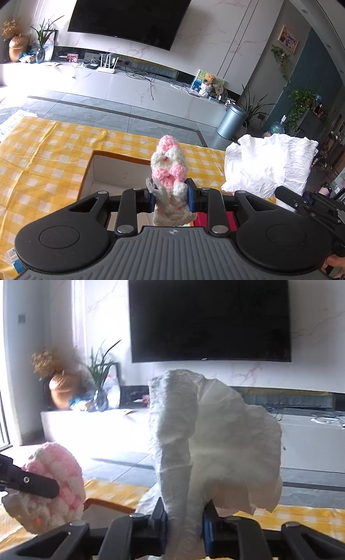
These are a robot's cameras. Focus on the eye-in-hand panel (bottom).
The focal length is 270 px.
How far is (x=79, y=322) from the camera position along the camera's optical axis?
92.14 inches

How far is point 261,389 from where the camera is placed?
1860 millimetres

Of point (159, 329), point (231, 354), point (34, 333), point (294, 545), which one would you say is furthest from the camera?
point (34, 333)

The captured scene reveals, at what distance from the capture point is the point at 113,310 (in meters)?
2.165

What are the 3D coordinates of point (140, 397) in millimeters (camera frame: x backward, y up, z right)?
(-2286, 184, -265)

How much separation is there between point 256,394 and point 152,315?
37.36 inches

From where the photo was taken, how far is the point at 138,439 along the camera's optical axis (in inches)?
81.05

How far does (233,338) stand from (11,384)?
206.3 cm

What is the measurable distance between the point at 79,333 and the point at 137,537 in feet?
8.475

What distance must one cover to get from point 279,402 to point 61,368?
78.07 inches

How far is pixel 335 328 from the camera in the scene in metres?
1.511

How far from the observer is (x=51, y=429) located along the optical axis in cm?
245.1

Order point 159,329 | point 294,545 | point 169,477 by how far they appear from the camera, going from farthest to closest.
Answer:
point 159,329 > point 169,477 > point 294,545

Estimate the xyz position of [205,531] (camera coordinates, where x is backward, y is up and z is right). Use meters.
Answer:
(-0.102, -0.044, 0.013)

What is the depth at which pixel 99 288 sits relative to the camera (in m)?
2.171

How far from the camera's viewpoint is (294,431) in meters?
1.573

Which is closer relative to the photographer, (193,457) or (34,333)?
(193,457)

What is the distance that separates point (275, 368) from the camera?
1764mm

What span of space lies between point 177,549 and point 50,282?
3.025 metres

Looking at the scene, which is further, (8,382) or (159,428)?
(8,382)

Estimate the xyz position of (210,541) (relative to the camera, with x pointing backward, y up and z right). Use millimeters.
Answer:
(-91, -44, 13)

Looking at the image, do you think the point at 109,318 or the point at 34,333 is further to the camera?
the point at 34,333

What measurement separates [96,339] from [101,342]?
54 millimetres
